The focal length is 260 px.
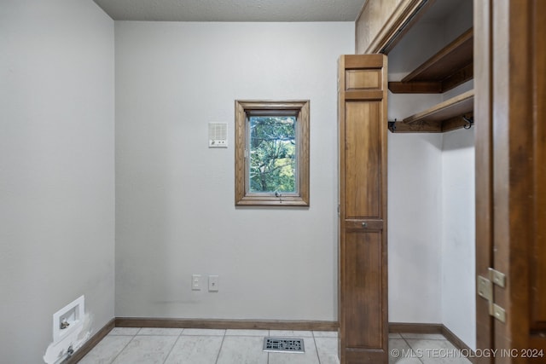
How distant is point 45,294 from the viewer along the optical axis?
159 centimetres

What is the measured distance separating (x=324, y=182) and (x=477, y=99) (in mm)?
1445

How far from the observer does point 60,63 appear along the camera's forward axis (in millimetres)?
1723

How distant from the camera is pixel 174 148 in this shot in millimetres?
2270

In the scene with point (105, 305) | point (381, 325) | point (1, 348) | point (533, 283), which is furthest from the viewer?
point (105, 305)

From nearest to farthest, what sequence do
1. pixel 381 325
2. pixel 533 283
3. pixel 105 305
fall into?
pixel 533 283, pixel 381 325, pixel 105 305

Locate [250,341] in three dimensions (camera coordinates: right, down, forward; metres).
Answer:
(-0.18, 1.29, 2.07)

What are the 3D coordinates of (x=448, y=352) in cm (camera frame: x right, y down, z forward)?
(135, 131, 196)

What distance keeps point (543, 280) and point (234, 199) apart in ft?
6.27

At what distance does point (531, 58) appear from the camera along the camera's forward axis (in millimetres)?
717

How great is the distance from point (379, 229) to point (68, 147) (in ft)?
7.40

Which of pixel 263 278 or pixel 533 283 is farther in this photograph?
pixel 263 278

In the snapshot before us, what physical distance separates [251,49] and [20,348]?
102 inches

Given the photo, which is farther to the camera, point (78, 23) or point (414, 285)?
point (414, 285)

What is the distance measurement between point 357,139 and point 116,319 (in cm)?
254

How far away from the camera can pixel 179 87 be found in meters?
2.26

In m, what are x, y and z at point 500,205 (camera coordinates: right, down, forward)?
(0.68, 0.07, 0.77)

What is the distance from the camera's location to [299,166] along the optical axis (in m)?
2.30

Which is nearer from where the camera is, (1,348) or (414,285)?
(1,348)

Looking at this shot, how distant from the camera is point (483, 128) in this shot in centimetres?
83

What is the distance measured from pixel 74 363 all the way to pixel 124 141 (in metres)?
1.72

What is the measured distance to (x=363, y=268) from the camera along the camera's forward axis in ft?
5.92

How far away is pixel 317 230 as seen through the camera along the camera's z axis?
225 cm
